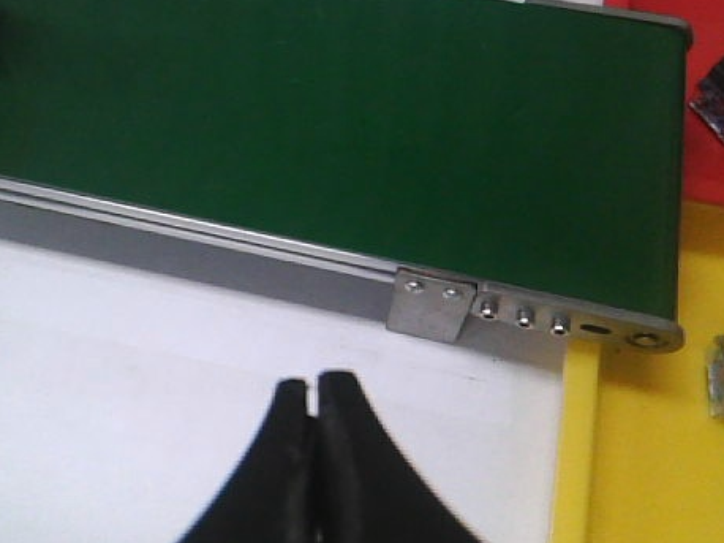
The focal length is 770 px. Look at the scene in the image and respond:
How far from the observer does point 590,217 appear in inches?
12.85

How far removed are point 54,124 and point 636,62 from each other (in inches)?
10.44

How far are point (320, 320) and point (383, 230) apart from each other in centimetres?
7.7

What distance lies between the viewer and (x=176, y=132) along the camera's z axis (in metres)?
0.338

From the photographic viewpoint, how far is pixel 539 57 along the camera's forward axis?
14.14 inches

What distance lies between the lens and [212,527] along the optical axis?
77mm

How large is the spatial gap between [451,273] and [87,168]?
162 mm

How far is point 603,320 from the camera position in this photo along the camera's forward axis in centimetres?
31.1

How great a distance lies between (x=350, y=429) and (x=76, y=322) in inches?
12.37

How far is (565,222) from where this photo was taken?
32.5 cm

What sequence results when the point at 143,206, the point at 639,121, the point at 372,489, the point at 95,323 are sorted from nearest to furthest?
the point at 372,489
the point at 143,206
the point at 639,121
the point at 95,323

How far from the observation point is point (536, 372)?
14.64 inches

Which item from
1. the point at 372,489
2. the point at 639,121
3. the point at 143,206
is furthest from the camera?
the point at 639,121

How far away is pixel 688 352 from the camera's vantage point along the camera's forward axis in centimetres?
37.4

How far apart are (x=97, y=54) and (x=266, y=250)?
12.9 cm

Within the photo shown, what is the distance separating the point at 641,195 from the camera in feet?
1.085

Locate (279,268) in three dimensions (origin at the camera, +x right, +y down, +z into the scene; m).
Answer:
(-0.042, -0.002, 0.392)

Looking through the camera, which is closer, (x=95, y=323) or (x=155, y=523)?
(x=155, y=523)

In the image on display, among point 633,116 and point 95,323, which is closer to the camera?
point 633,116

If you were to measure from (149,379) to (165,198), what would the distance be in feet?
0.308

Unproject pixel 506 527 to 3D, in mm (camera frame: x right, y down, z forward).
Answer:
(61, 109, 343)

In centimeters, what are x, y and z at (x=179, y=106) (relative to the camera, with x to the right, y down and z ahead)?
(-8.3, -7.5, 34.4)
